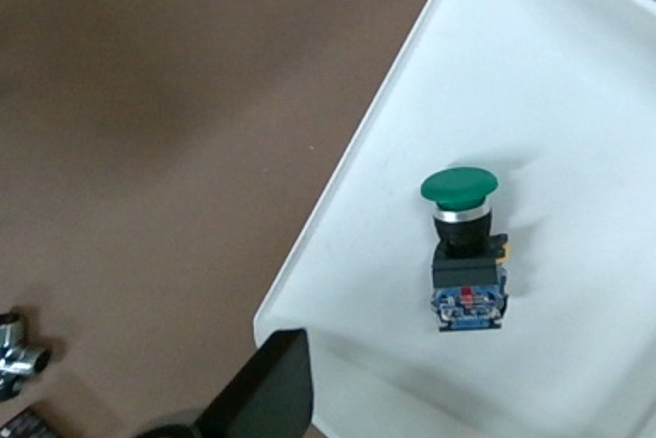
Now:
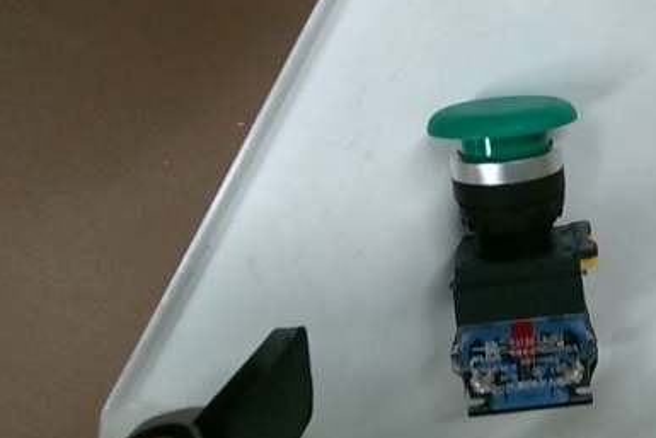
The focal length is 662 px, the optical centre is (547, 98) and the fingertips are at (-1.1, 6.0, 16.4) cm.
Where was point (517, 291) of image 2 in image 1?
[463, 273]
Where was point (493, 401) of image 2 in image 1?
[451, 324]
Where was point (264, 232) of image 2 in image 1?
[335, 232]
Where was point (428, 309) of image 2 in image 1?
[421, 275]
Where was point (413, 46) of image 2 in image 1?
[415, 138]
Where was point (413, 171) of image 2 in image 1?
[414, 202]
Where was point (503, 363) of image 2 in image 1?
[456, 307]
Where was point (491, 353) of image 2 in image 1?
[450, 302]
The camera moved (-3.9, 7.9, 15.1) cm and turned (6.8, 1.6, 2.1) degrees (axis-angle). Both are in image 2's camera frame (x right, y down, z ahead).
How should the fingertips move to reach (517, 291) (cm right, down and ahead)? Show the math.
In image 1: (463, 273)
Lens distortion: small
Without the rotation = (463, 273) rotated by (-6.8, -1.6, -2.1) degrees = (449, 365)
Disparity in y = 365 - 291 = 74 px
Pixels from centre = 365 - 98 = 267 px
Depth = (focal length * move down - pixels from centre * move ahead) / disparity = (662 * 7.9 - 267 * 15.1) / 74 = (5229.8 - 4031.7) / 74 = 1198.1 / 74 = 16.2 cm
Right of the camera = (x - centre x) * depth / focal length = (517 - 547) * 16.2 / 662 = -0.7 cm
Down from the camera = (y - centre y) * depth / focal length = (291 - 98) * 16.2 / 662 = 4.7 cm
From the fingertips = (right, down, depth) - fingertips = (-0.7, 4.7, 16.2) - (-1.1, 6.0, 16.4) = (0.4, -1.3, -0.2) cm
Would closing now pinch that exact spot? maybe
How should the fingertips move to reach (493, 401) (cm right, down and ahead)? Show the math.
In image 1: (451, 324)
Lens distortion: small
Without the rotation = (451, 324) rotated by (-6.8, -1.6, -2.1) degrees = (437, 421)
Disparity in x = 437 - 493 = -56 px
Pixels from centre = 437 - 547 = -110 px
Depth = (focal length * move right - pixels from centre * move ahead) / disparity = (662 * (-3.9) - (-110) * 15.1) / (-56) = (-2581.8 - (-1661)) / (-56) = -920.8 / (-56) = 16.4 cm
Right of the camera = (x - centre x) * depth / focal length = (493 - 547) * 16.4 / 662 = -1.3 cm
Down from the camera = (y - centre y) * depth / focal length = (401 - 98) * 16.4 / 662 = 7.5 cm
From the fingertips = (right, down, depth) - fingertips = (-1.3, 7.5, 16.4) - (-1.1, 6.0, 16.4) = (-0.2, 1.5, 0.0) cm
Would closing now pinch that exact spot? maybe
